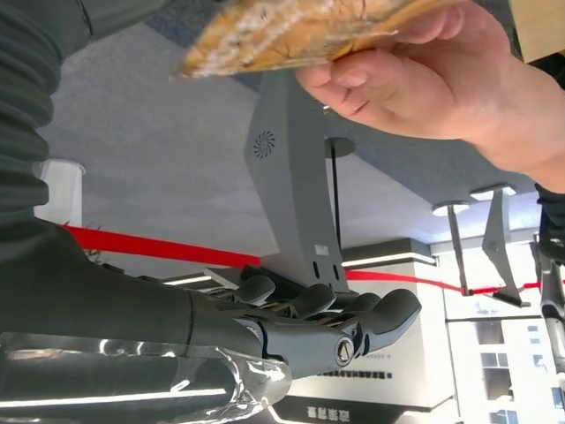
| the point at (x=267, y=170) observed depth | 1.2 meters |
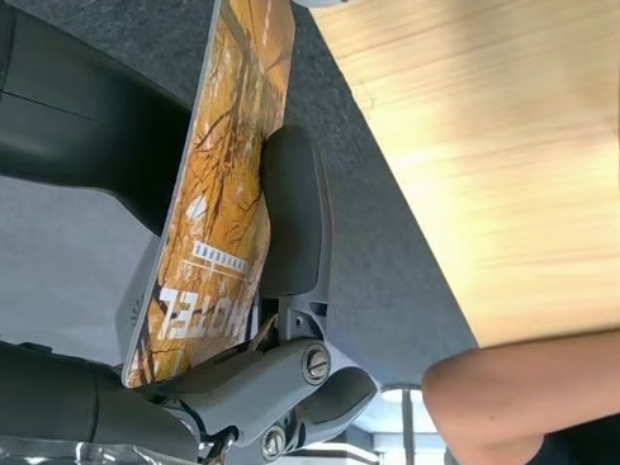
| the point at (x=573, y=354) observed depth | 0.5 meters |
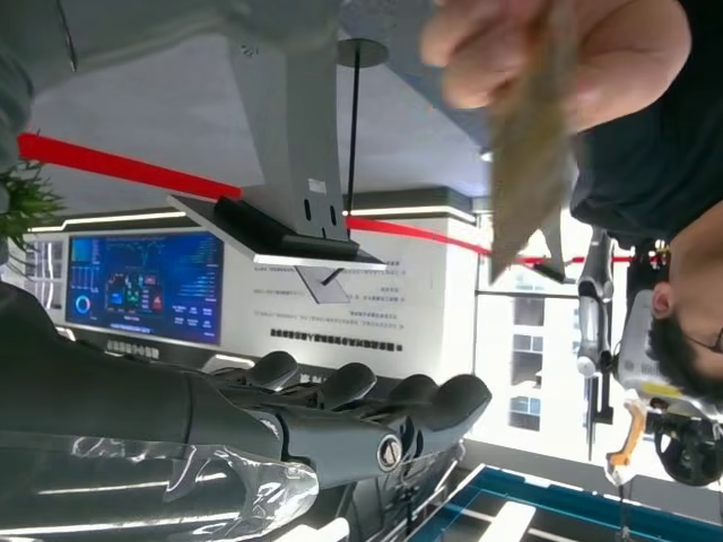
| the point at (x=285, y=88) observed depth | 1.1 meters |
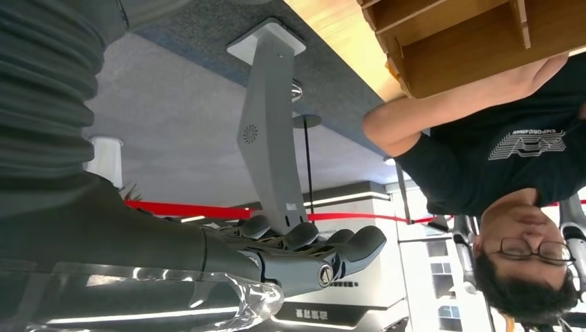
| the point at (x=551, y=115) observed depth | 0.8 meters |
